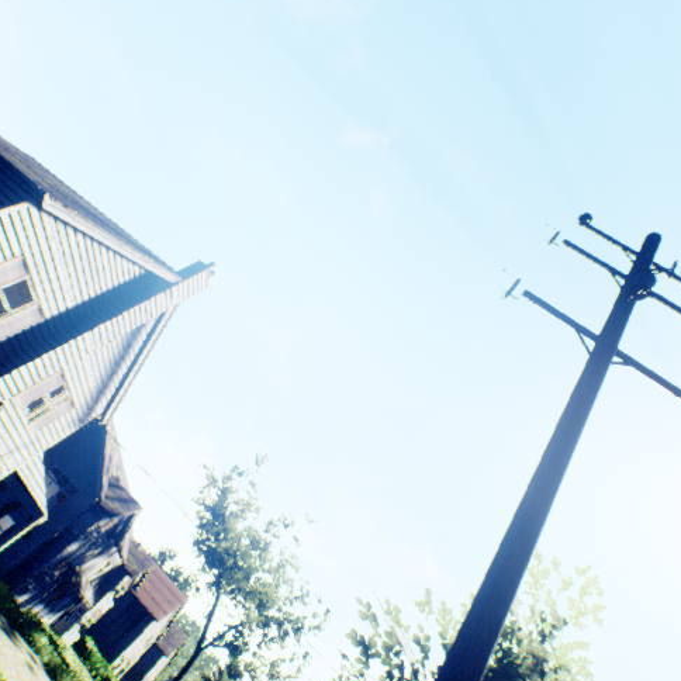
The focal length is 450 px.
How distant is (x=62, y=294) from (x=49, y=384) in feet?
12.2

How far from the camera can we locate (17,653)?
20529 mm

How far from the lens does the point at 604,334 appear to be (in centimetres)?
515

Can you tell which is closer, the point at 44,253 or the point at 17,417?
the point at 44,253

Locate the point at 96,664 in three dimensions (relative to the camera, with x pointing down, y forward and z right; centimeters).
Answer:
(3181, 4271, -2408)

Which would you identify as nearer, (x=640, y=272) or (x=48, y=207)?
(x=640, y=272)

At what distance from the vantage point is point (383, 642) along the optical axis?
5252 mm

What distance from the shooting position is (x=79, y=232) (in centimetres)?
1237

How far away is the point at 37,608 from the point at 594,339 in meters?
42.0

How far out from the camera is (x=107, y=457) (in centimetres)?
3185

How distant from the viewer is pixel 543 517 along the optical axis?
3.40 metres

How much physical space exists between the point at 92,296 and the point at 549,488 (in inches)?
573

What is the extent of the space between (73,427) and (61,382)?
9.91ft

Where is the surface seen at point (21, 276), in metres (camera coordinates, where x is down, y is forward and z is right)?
(-1.73, 11.65, -8.65)

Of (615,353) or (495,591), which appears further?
(615,353)

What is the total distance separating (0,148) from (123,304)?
5739 mm

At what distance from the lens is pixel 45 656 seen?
24.9m

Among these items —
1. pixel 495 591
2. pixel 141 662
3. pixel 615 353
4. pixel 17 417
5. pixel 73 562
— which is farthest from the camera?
pixel 141 662

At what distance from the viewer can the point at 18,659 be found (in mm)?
20159

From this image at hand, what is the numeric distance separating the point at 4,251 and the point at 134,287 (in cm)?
477

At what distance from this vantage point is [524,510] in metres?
3.42

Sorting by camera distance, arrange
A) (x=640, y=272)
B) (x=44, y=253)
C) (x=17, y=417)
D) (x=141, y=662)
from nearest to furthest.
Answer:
(x=640, y=272) → (x=44, y=253) → (x=17, y=417) → (x=141, y=662)

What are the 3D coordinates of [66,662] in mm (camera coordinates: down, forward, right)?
(23095, 31152, -19757)
